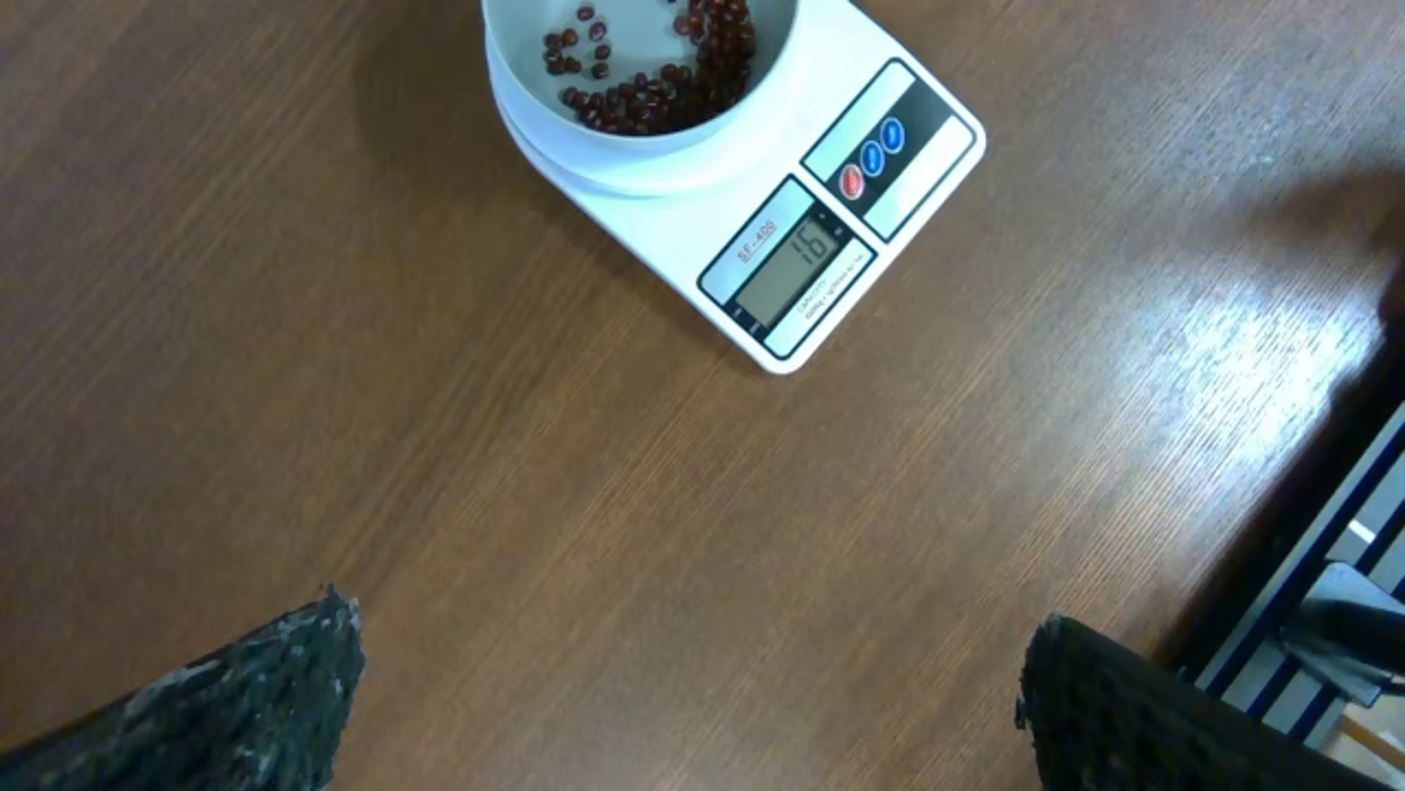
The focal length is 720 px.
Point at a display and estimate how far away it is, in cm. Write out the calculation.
Position in the image: (806, 249)
Endpoints: (751, 313), (824, 228)
Size in the image = sqrt((824 - 751)^2 + (313 - 228)^2) = 112 px
Actual size ≈ 5.2 cm
Depth = focal length * actual size / size in the image = 720 * 5.2 / 112 = 33.4 cm
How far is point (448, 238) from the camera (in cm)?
35.0
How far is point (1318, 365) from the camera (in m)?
0.343
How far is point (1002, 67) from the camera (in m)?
0.350
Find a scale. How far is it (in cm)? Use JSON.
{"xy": [769, 216], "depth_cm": 32.7}
